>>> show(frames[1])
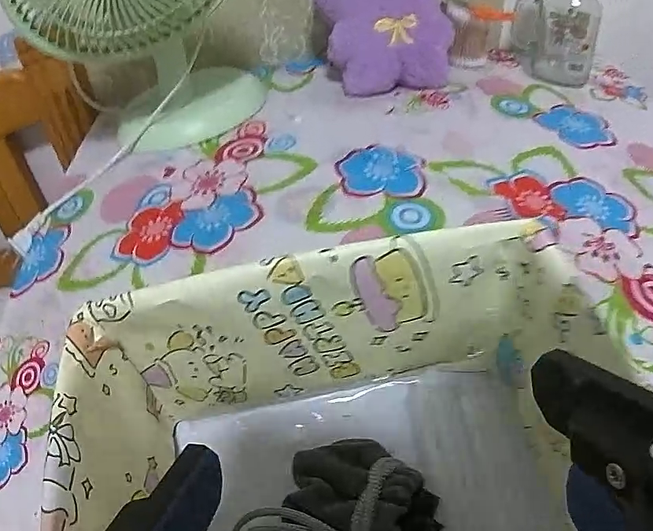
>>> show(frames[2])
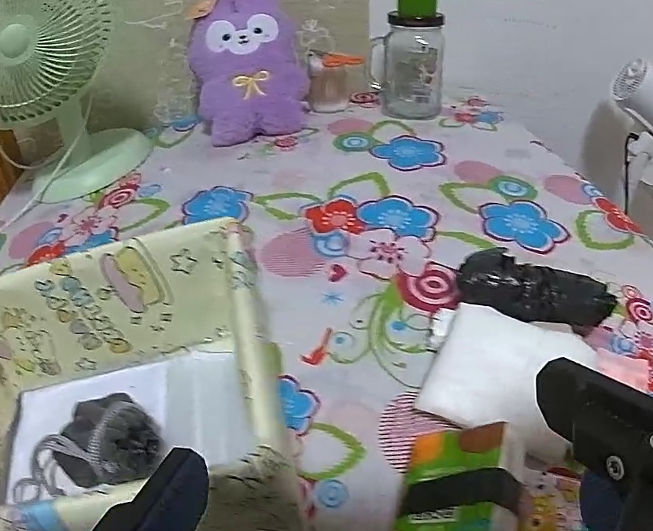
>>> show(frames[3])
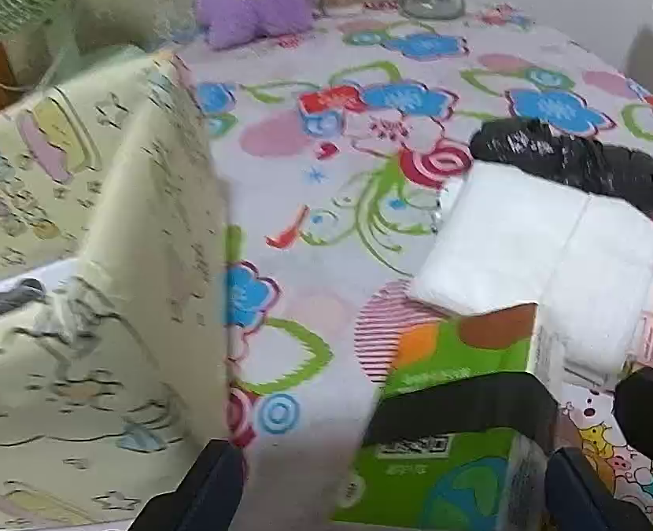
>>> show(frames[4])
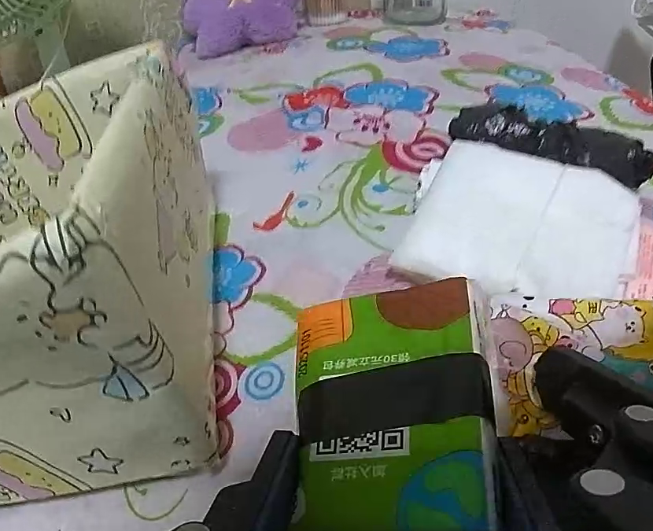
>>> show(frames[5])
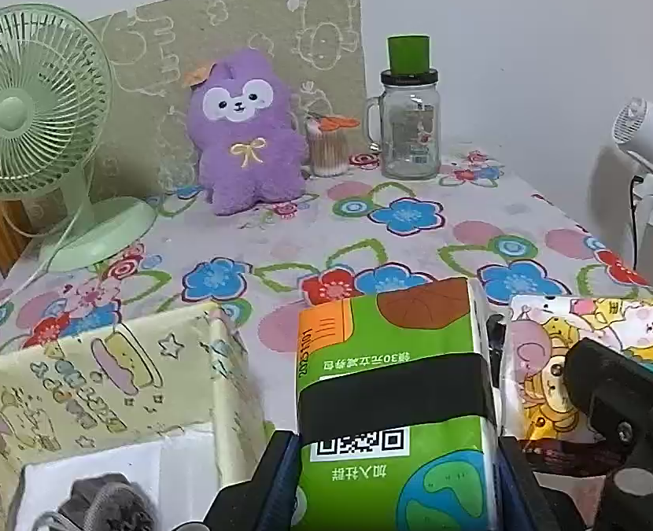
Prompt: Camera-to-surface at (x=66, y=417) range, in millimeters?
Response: 262

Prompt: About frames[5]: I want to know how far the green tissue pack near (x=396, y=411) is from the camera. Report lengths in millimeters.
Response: 108

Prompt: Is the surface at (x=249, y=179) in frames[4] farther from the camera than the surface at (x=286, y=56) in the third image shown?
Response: no

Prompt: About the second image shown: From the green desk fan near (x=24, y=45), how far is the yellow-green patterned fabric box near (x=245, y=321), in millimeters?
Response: 407

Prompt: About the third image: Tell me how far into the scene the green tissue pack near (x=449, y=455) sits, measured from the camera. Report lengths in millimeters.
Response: 110

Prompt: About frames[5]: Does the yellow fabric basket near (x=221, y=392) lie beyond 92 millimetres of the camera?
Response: yes

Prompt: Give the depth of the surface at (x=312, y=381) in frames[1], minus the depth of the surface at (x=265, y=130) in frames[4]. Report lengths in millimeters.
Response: -108

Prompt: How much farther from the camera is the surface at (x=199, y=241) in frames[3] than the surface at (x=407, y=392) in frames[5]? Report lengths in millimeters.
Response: 55

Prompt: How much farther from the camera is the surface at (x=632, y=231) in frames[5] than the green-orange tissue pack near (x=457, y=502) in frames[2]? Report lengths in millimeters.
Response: 535

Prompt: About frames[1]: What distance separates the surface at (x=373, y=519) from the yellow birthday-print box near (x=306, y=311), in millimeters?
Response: 86

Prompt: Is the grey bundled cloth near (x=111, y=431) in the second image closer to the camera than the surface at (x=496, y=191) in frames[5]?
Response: yes

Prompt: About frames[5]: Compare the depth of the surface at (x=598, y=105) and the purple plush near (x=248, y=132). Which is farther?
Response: surface at (x=598, y=105)

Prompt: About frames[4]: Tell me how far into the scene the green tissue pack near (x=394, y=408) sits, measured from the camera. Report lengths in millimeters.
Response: 108

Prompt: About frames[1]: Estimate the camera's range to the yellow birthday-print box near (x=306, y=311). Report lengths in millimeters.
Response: 195

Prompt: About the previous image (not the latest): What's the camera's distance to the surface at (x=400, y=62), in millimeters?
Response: 417

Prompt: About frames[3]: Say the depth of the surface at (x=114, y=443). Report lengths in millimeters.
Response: 104

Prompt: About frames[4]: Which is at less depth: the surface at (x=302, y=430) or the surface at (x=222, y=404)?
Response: surface at (x=302, y=430)

